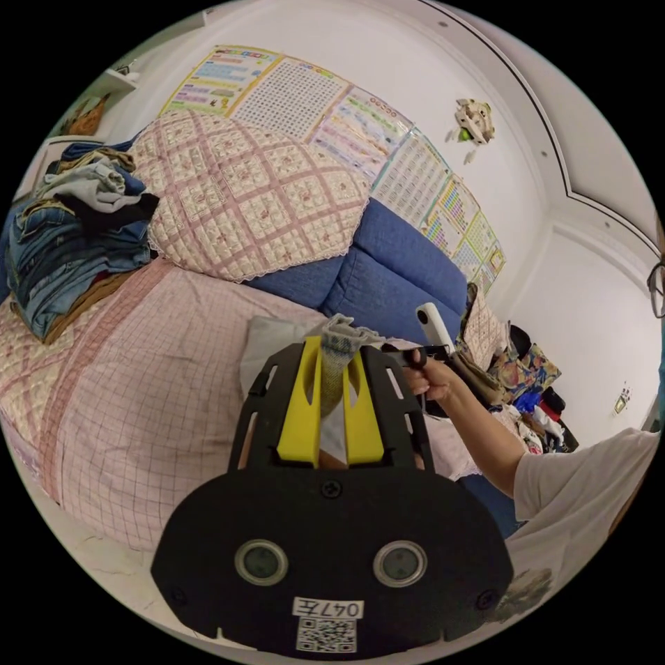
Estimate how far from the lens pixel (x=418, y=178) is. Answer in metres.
1.48
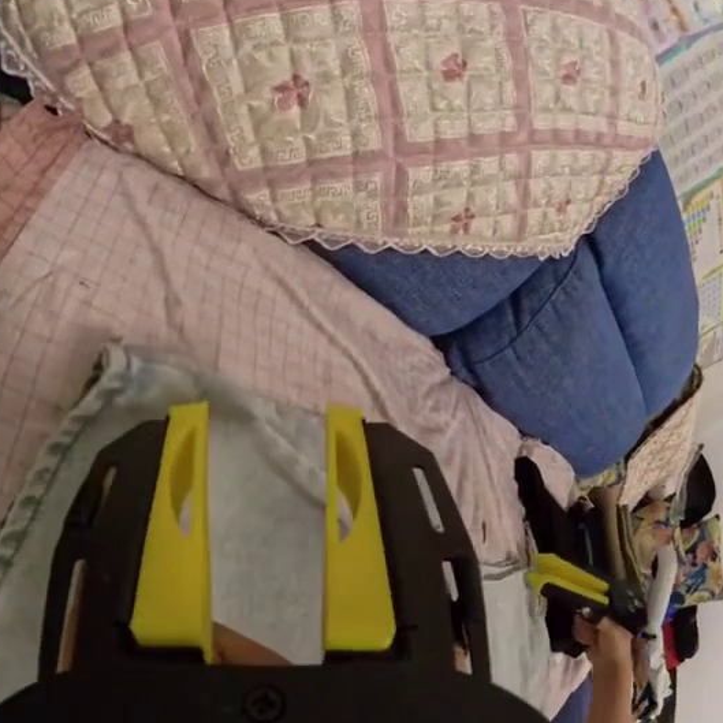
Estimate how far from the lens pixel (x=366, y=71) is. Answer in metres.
0.43
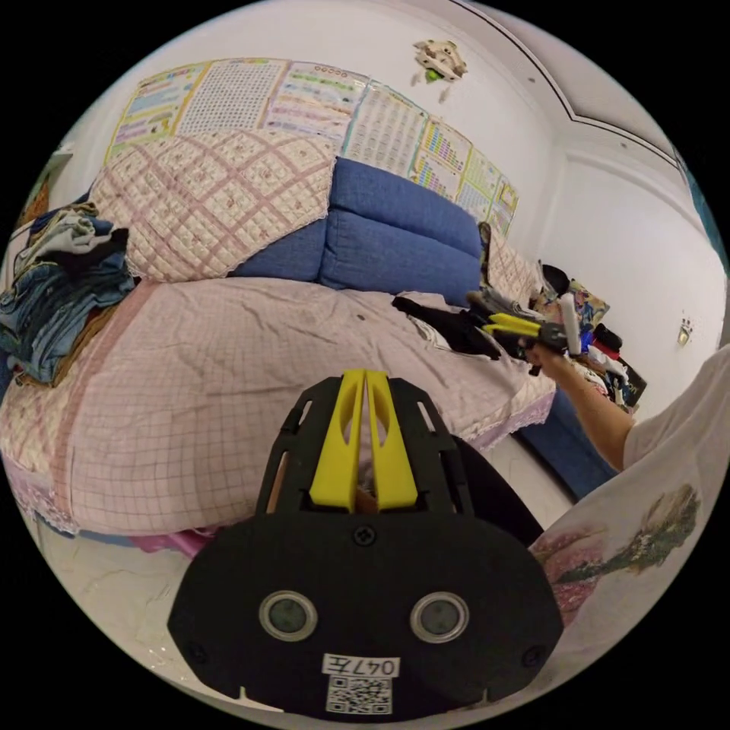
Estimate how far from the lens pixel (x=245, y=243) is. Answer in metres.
0.80
